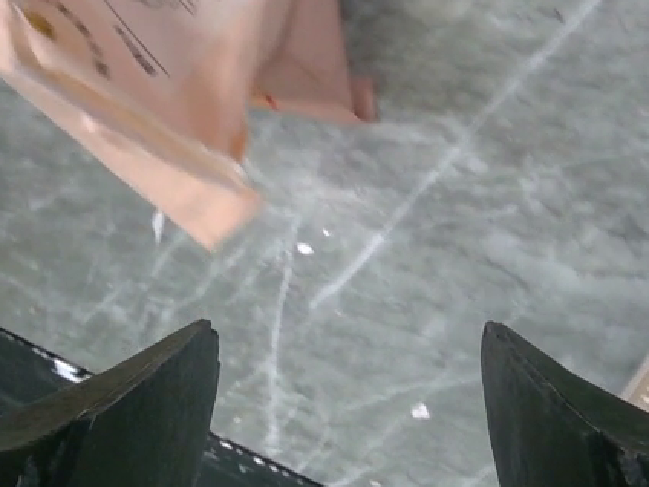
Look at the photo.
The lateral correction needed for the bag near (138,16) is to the left.
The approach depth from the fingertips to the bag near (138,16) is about 0.105 meters.
